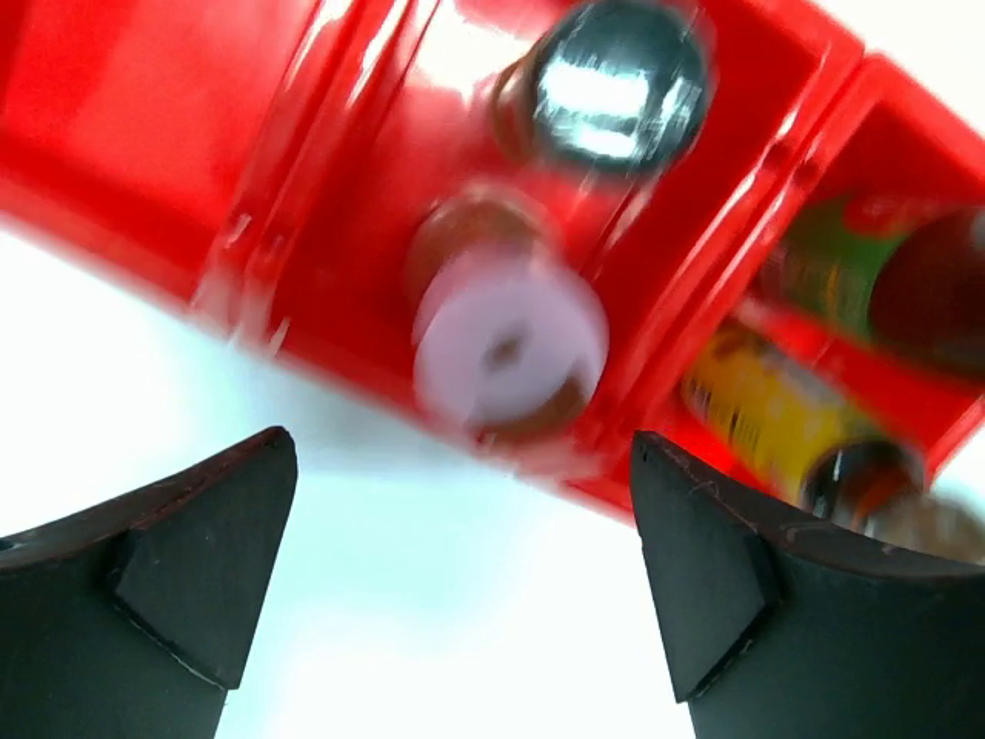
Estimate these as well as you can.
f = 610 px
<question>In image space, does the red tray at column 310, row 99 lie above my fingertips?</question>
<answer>yes</answer>
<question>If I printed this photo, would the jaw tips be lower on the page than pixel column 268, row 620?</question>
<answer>no</answer>
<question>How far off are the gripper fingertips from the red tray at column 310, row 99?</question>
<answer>9.6 centimetres</answer>
